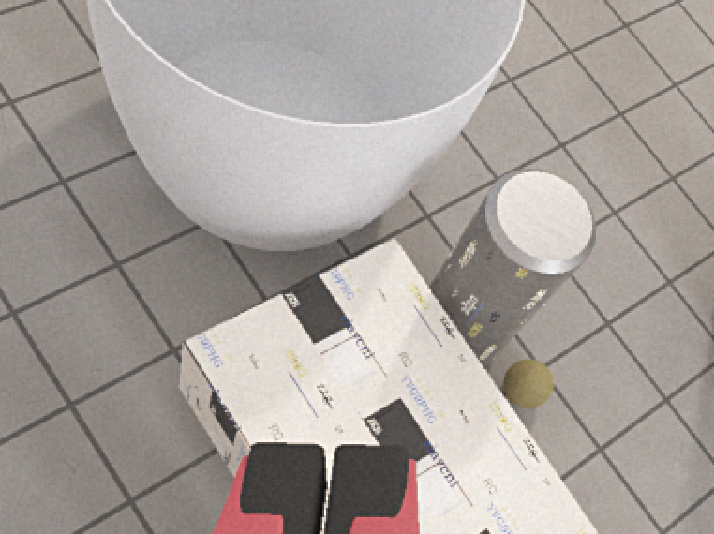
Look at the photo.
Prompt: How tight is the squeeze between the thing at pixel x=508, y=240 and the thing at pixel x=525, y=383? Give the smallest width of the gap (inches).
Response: 0.4 inches.

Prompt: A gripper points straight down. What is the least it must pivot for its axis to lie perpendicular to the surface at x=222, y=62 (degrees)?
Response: 0°.

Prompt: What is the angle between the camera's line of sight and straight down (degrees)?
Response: 29°.

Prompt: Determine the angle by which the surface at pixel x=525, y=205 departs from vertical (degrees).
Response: 90°.

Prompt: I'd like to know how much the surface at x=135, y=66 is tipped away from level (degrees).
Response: 89°.

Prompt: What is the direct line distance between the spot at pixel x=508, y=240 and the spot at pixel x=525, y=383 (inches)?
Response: 4.8 inches.

